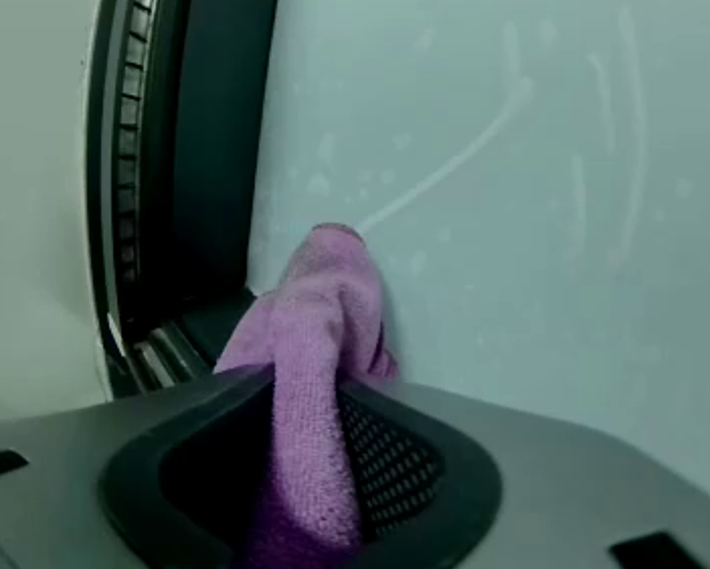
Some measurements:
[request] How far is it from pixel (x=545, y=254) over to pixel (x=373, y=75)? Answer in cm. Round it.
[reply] 10 centimetres
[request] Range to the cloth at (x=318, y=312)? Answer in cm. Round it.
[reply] 11 centimetres
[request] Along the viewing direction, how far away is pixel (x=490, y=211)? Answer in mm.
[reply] 106 millimetres
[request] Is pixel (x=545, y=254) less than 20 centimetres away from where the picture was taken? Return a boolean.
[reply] true
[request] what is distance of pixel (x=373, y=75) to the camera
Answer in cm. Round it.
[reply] 12 centimetres
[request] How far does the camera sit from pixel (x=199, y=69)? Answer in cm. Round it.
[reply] 12 centimetres
